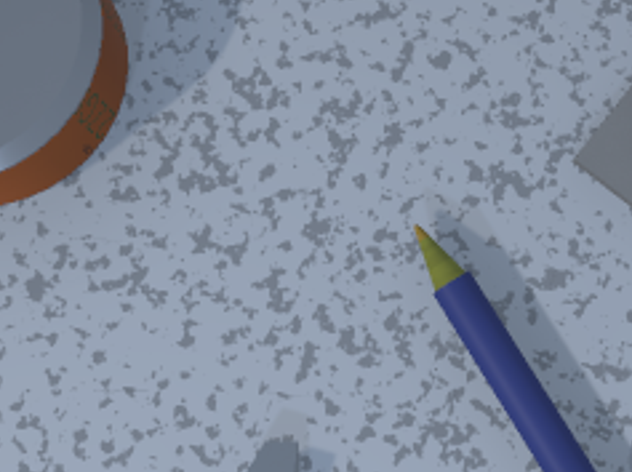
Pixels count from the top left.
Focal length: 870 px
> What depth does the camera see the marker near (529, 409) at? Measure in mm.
The depth is 234 mm.
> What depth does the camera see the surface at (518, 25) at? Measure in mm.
The depth is 266 mm.
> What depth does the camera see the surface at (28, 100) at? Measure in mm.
The depth is 234 mm.
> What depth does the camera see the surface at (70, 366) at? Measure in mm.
The depth is 257 mm.
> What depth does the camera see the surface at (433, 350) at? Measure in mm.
The depth is 251 mm.
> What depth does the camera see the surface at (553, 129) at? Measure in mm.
The depth is 260 mm.
